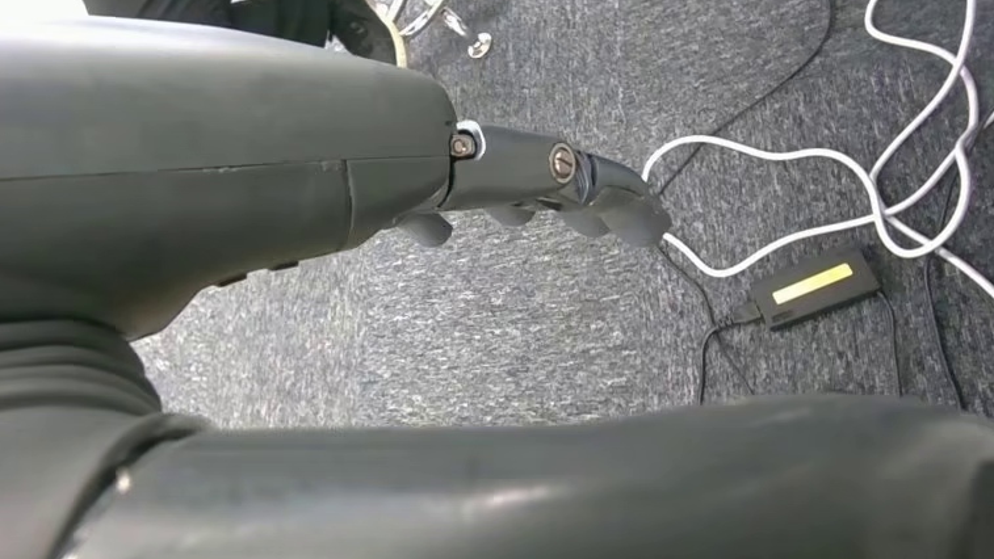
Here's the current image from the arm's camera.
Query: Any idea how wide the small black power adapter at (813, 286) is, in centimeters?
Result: I'd estimate 4.3 cm.
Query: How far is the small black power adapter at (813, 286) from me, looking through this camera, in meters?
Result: 0.442 m or so.
